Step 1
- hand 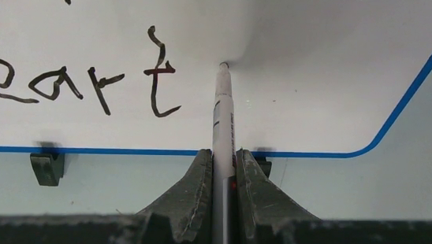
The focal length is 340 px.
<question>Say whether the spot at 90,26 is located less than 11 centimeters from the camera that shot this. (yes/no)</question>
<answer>No</answer>
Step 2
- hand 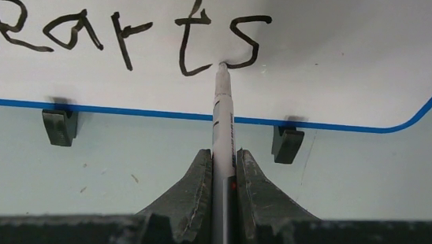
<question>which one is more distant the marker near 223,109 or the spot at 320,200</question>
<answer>The spot at 320,200</answer>
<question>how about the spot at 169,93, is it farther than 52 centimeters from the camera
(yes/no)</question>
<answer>No</answer>
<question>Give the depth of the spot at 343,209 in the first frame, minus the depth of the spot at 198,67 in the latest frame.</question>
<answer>9.0 centimeters</answer>
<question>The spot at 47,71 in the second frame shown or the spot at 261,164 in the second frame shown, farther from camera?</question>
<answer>The spot at 261,164 in the second frame shown</answer>
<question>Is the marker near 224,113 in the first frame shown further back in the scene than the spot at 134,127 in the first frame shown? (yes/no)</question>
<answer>No</answer>
